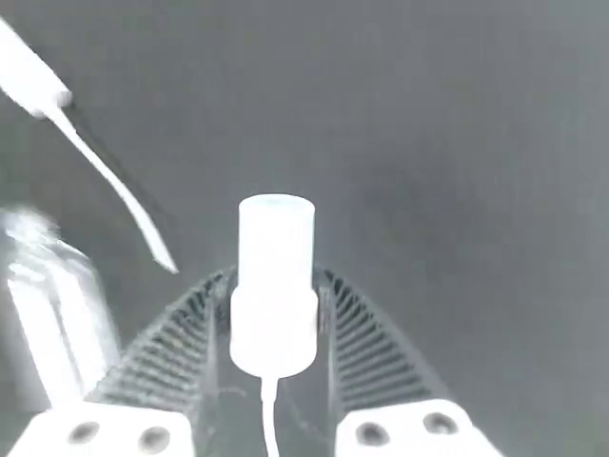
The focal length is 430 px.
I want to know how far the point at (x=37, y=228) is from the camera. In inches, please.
~9.2 inches

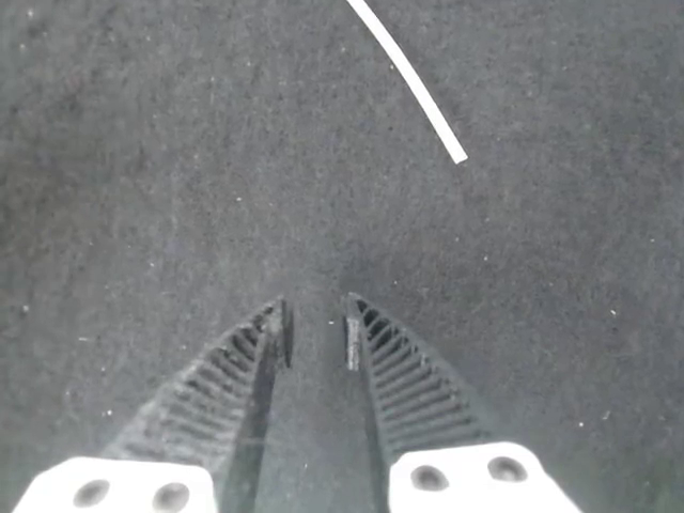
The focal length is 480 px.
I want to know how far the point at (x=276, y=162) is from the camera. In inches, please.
~6.0 inches

